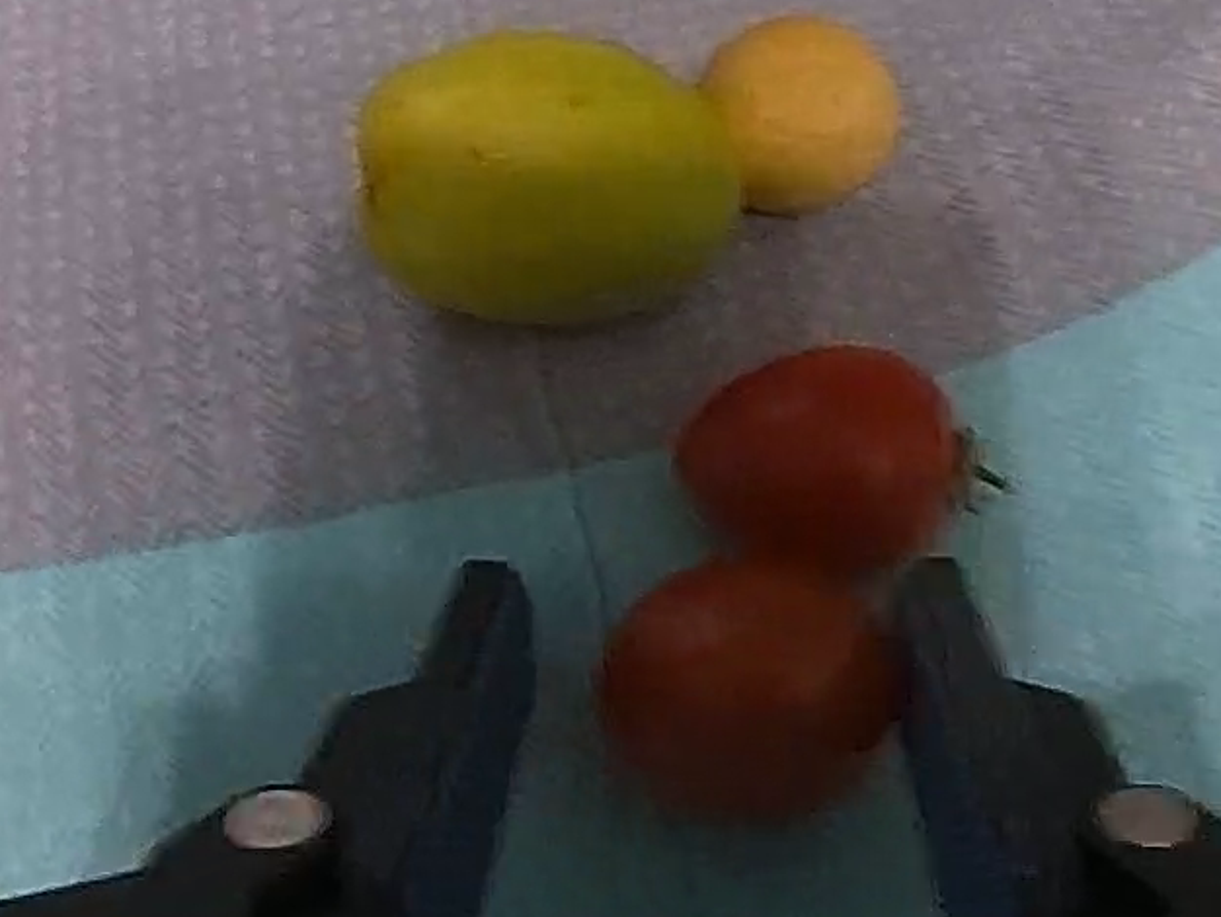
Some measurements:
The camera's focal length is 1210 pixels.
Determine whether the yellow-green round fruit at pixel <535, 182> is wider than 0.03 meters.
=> yep
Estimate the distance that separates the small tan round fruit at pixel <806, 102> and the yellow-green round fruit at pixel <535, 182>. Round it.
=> 0.04 meters
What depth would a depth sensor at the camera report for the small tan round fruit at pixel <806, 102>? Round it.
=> 0.15 meters
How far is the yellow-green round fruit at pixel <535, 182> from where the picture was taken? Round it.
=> 0.13 meters
